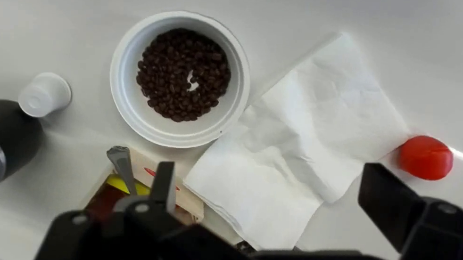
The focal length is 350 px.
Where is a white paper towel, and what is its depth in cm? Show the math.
Position in the image: (321, 126)
Endpoints: (225, 219), (374, 78)
Apparent size = sqrt((374 - 225)^2 + (219 - 78)^2) = 205 px
True size: about 25.8 cm
Distance from the camera = focal length * true size / apparent size = 350 * 25.8 / 205 = 44.0 cm
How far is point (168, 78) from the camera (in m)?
0.422
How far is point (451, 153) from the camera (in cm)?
42.7
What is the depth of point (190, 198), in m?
0.459
